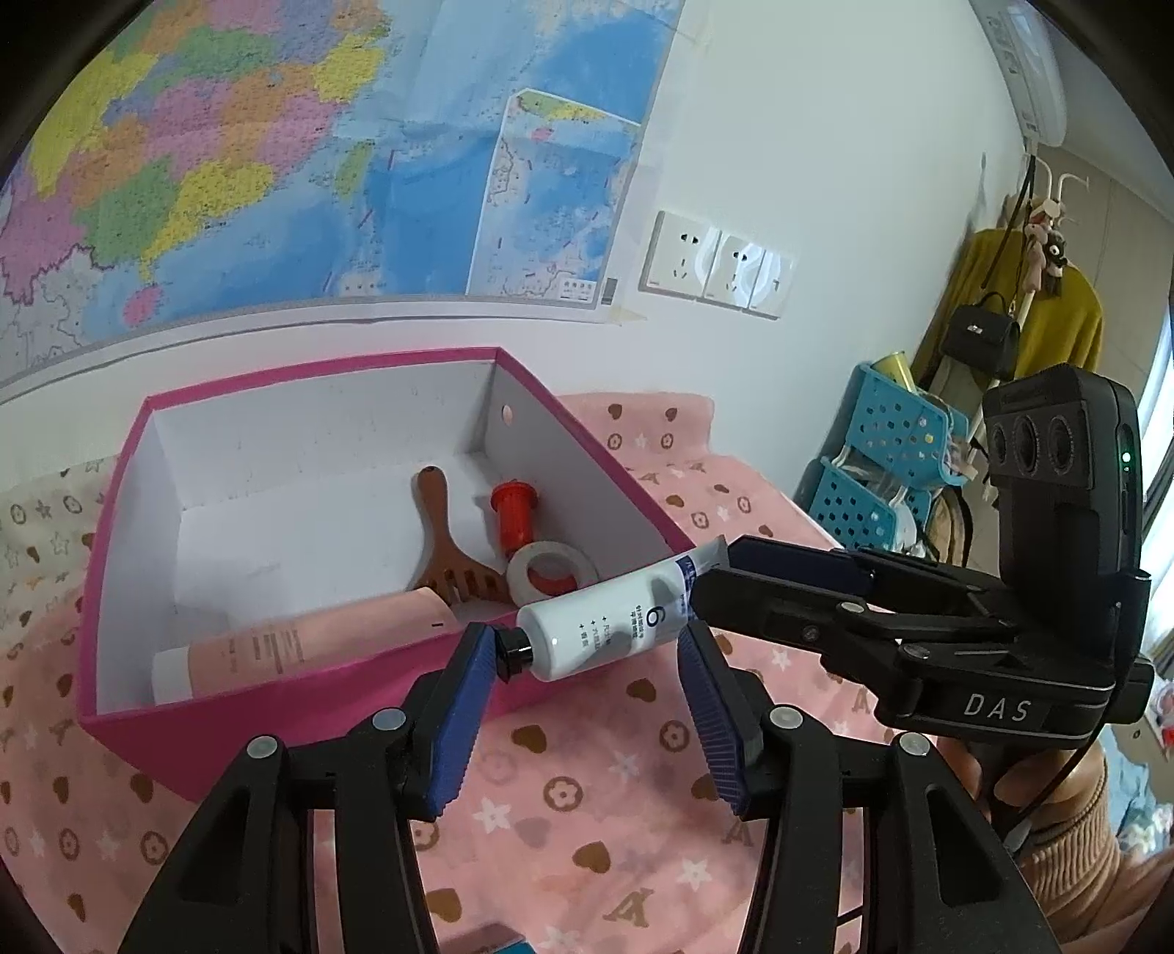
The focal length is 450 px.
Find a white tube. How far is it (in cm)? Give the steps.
Location: (637, 610)
Opposite edges: (618, 577), (644, 651)
Size in the image = √((644 - 618)² + (651 - 577)²) = 78 px
Physical size ≈ 2.5 cm
Distance from the camera = focal length · physical size / size in the image = 450 · 2.5 / 78 = 14.4 cm
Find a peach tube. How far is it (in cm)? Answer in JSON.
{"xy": [340, 634], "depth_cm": 19.1}
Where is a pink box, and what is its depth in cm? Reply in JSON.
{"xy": [258, 498], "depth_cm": 29.1}
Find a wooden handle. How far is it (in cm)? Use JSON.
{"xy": [434, 488], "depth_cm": 33.7}
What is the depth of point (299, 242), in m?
0.229
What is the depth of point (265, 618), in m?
0.226
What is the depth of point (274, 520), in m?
0.282
